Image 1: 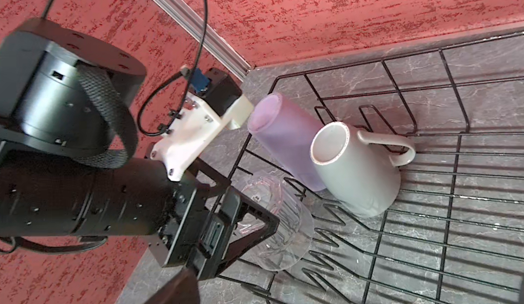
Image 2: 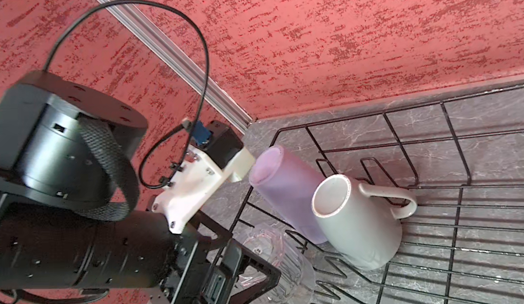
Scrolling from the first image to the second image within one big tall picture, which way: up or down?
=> Up
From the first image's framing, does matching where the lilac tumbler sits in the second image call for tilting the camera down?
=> No
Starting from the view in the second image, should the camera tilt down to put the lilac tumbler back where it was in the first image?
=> Yes
